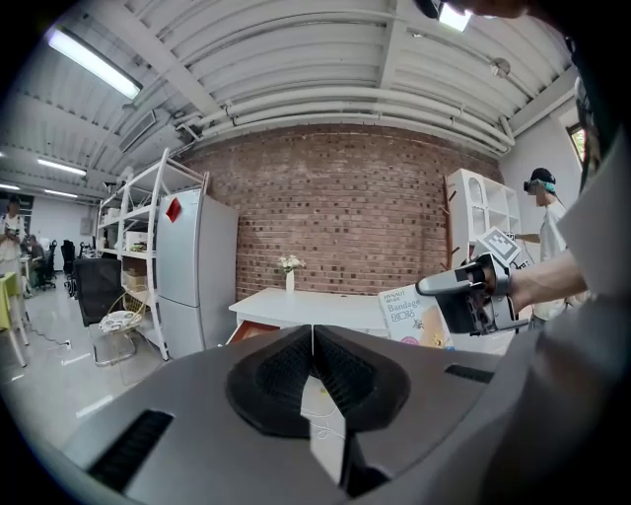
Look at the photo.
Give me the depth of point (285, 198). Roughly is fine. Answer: 145 centimetres
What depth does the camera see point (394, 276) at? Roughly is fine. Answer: 133 centimetres
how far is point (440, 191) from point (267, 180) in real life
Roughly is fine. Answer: 188 centimetres
